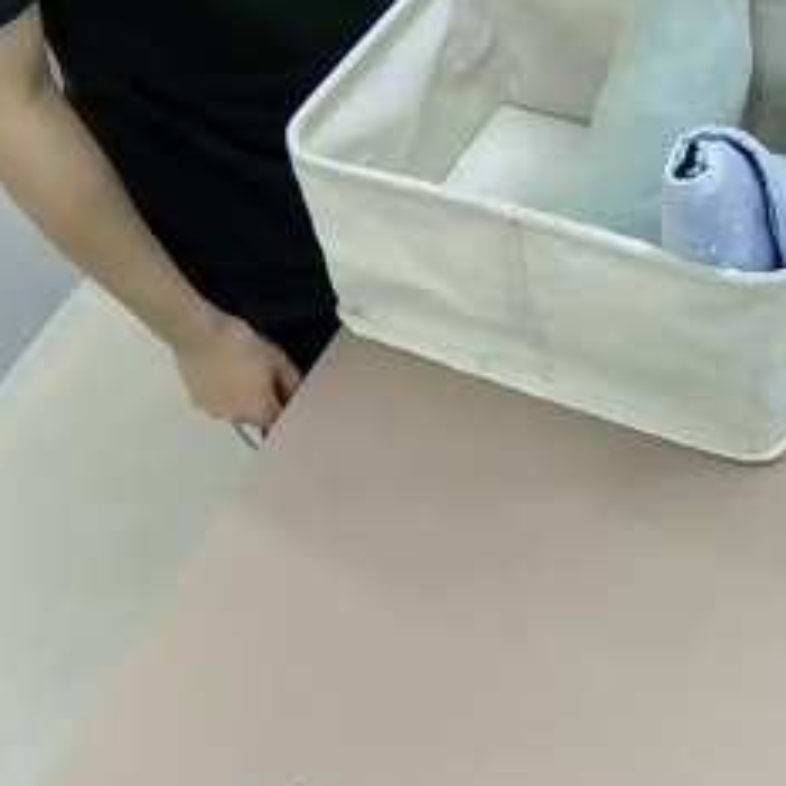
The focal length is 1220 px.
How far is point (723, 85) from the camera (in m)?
0.606
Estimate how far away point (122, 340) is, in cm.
188.0
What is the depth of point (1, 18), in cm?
65.7
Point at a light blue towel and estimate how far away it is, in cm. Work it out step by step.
Pixel: (744, 206)
Opposite edges: (716, 266), (761, 150)
Span in pixels = √((761 - 716)² + (266 - 150)²) = 124 px
Real span ≈ 5.5 cm
Distance = focal length · real span / span in pixels = 1220 · 5.5 / 124 = 54.1 cm
